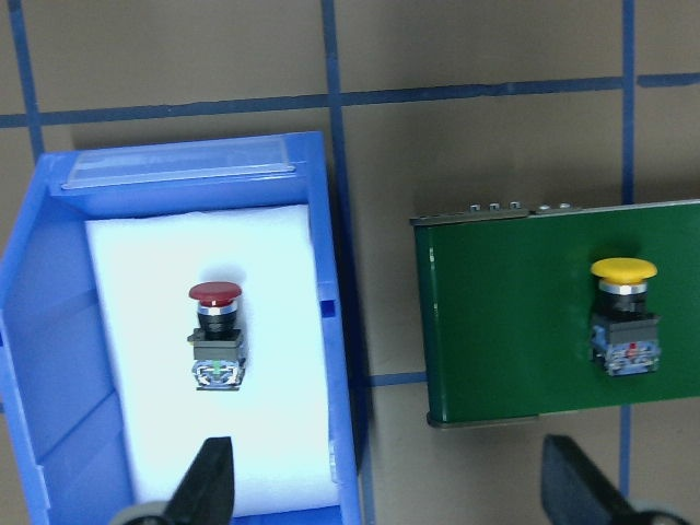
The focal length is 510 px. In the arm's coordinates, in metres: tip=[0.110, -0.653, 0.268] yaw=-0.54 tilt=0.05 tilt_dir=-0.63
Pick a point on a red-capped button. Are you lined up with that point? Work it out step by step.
Red-capped button: pixel (220, 292)
Going straight down, the gripper lands at: (355, 295)
Error right in the image: about -0.099 m
Error up in the image: about 0.017 m
Image right, in the arm's axes = (cos(yaw), sin(yaw)) = (cos(-0.54), sin(-0.54)) = (0.858, -0.514)
Image up, in the arm's axes = (-sin(yaw), cos(yaw)) = (0.514, 0.858)
Move = error right * image right + error up * image up = -0.099 * (0.858, -0.514) + 0.017 * (0.514, 0.858) = (-0.076, 0.065) m
New position = tip + move = (0.110, -0.653) + (-0.076, 0.065) = (0.034, -0.588) m
Distance to move = sqrt((-0.076)^2 + 0.065^2) = 0.100 m
Lined up (within 0.02 m)? 0.100 >= 0.02, so no
